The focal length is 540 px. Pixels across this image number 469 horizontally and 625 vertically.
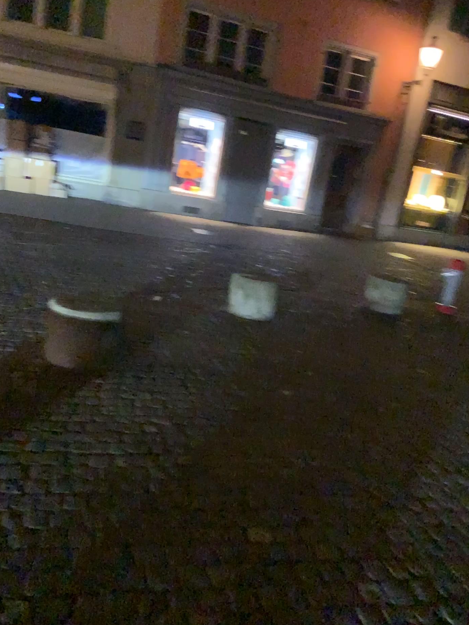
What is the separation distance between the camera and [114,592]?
171 centimetres

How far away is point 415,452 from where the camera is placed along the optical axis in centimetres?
302

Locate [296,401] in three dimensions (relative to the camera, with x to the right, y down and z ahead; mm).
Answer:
(400, 576, 3465)

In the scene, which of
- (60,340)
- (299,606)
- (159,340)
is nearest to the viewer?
(299,606)

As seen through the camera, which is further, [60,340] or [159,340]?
[159,340]

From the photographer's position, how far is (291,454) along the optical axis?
2759mm

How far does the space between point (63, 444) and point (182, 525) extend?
2.50 feet

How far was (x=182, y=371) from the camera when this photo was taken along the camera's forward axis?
3638 millimetres

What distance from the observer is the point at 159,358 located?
380cm

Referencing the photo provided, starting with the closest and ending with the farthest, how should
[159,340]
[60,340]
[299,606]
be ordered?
[299,606], [60,340], [159,340]

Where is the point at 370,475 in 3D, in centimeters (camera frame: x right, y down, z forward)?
(68, 81, 269)

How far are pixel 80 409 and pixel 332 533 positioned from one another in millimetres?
1454

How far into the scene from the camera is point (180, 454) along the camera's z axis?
2573mm

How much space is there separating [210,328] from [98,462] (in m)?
2.38

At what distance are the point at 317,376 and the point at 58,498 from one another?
2304 millimetres

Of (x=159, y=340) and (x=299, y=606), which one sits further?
(x=159, y=340)

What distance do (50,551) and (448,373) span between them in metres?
3.71

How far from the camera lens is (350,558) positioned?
203cm

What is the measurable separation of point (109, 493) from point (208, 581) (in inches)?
23.4

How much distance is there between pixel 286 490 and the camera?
2430 mm

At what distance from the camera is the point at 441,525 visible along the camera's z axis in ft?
7.70

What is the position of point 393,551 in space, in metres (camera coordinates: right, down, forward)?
(0.62, 0.93, 2.11)
